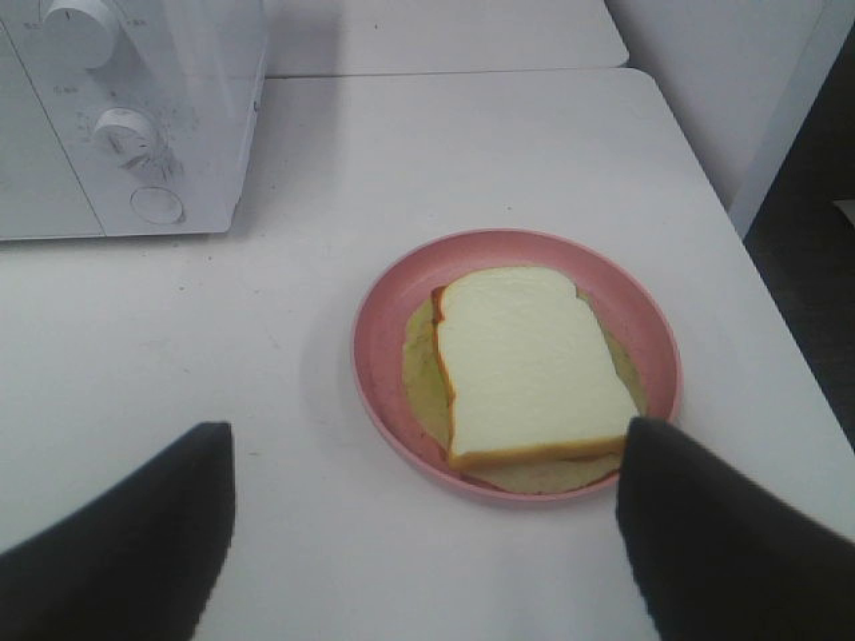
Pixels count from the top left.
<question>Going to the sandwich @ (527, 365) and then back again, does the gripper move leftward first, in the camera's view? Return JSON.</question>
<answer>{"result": "no"}</answer>
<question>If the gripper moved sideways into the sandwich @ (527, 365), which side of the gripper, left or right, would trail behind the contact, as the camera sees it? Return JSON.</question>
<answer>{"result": "left"}</answer>
